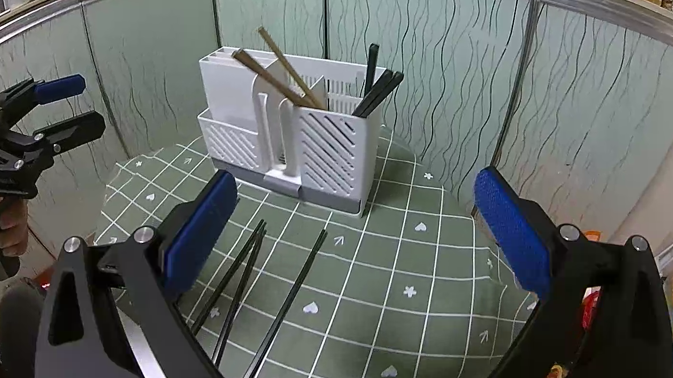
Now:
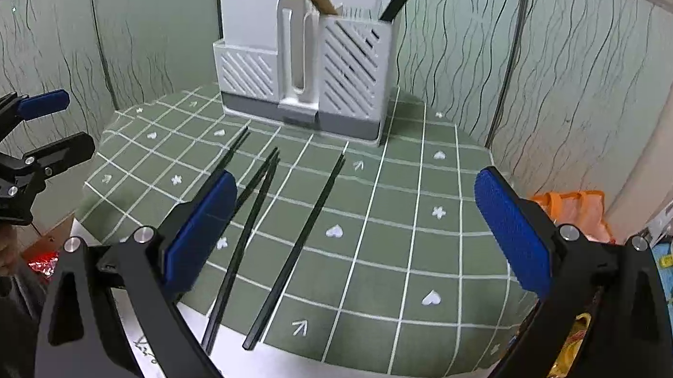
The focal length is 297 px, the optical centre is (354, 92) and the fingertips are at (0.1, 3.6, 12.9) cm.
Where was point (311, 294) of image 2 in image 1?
[288, 361]
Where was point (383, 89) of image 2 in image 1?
[362, 171]
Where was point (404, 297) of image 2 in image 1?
[366, 369]
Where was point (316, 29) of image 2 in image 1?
[292, 116]
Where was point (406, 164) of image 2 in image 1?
[386, 238]
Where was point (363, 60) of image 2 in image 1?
[339, 148]
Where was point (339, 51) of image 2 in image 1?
[316, 139]
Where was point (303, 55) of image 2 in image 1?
[281, 137]
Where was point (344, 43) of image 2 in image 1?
[319, 132]
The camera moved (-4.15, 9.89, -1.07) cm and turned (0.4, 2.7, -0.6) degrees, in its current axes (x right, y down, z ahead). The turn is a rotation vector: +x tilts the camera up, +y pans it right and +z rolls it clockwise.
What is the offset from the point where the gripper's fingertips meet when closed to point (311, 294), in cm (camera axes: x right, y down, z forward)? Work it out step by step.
Match in image 1: (288, 361)
Lens distortion: too large to triangulate
Depth ≈ 19.8 cm
Right of the camera ≈ -3.4 cm
Down from the camera ≈ 16.5 cm
Offset = (right, down, depth) − fingertips = (-3.4, 16.5, 19.8) − (0.1, 3.6, 12.9) = (-3.5, 12.9, 6.9) cm
Would closing now pinch that exact spot? no
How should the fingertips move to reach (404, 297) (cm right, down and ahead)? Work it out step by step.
Match in image 1: (366, 369)
Lens distortion: too large to triangulate
Depth ≈ 19.8 cm
Right of the camera ≈ 4.2 cm
Down from the camera ≈ 16.9 cm
Offset = (right, down, depth) − fingertips = (4.2, 16.9, 19.8) − (0.1, 3.6, 12.9) = (4.1, 13.3, 6.9) cm
Would closing now pinch that exact spot? no
